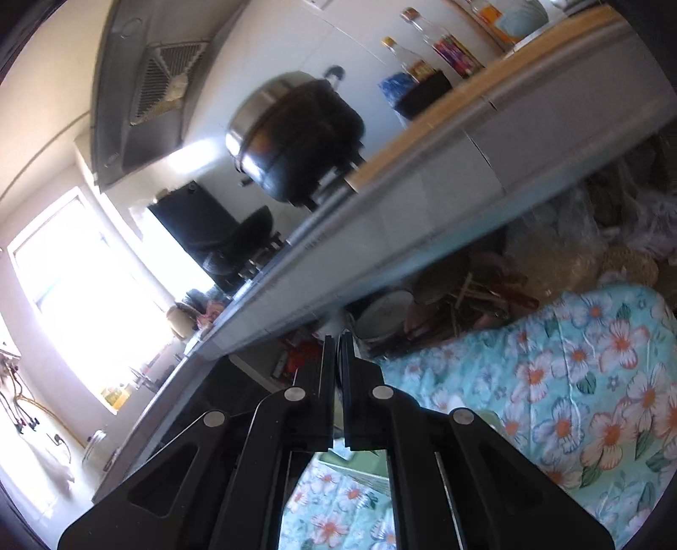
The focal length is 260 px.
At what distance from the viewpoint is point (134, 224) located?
3.770 feet

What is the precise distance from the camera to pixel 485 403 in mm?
256

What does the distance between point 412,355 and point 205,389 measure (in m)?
0.987

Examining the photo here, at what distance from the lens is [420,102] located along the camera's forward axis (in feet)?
1.354

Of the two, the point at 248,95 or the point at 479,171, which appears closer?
the point at 479,171

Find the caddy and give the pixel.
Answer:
[360, 470]

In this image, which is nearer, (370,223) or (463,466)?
(463,466)

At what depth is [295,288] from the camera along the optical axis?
35.7cm

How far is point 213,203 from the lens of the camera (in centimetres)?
115.5

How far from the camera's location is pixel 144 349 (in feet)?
4.247

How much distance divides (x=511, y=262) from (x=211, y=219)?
46.65 inches

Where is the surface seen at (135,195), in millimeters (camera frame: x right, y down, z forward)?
(-1196, -501, 1153)

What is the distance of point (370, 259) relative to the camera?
0.271m

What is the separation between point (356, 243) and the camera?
0.266 metres

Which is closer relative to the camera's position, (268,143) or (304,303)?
(304,303)

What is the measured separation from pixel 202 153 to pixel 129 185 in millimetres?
645

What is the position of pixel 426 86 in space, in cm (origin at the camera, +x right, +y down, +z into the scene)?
(17.8, -37.9, 38.3)

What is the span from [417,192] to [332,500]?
0.426m
